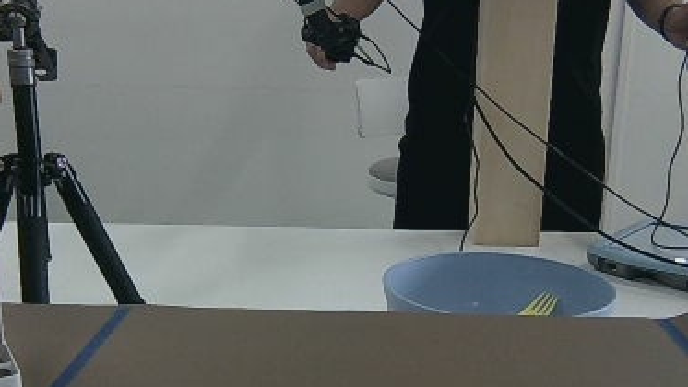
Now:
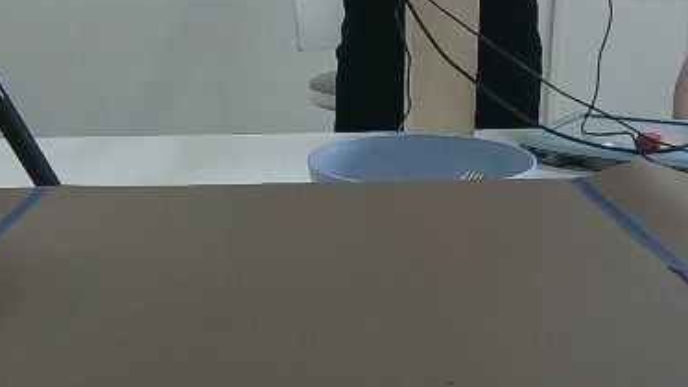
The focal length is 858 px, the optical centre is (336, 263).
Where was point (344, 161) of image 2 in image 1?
[417, 280]
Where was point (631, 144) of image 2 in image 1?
out of view
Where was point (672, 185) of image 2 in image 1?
out of view
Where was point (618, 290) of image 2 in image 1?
out of view
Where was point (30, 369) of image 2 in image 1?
out of view
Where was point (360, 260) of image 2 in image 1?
out of view
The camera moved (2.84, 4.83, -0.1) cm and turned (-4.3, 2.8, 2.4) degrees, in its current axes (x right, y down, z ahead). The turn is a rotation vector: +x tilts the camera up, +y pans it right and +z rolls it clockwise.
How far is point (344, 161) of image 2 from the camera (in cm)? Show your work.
In image 1: (417, 280)
Lens distortion: small
Corrected for the turn = (417, 280) rotated by (4.3, -2.8, -2.4) degrees = (374, 213)
Disparity in y = 213 - 161 = 52 px
Pixels from centre = 213 - 263 = -50 px
Depth = (focal length × move down - pixels from centre × move ahead) / disparity = (858 × 4.83 - (-50) × (-0.1)) / 52 = (4144.14 - 5) / 52 = 4139.14 / 52 = 79.6 cm
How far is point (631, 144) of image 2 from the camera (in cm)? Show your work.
In image 1: out of view, so can't triangulate
Depth ≈ 105.9 cm
